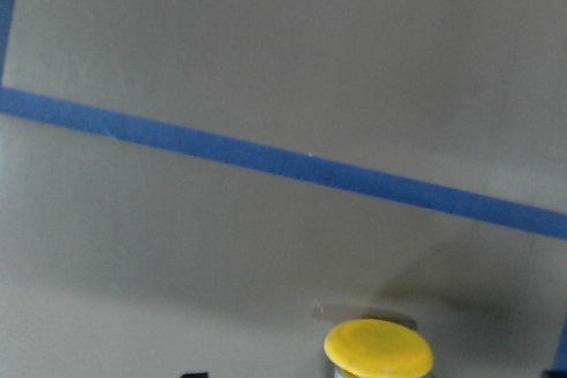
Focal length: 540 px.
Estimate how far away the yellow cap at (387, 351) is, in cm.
18.5
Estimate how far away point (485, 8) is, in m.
0.199
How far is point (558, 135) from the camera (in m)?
0.204
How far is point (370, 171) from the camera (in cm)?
20.4
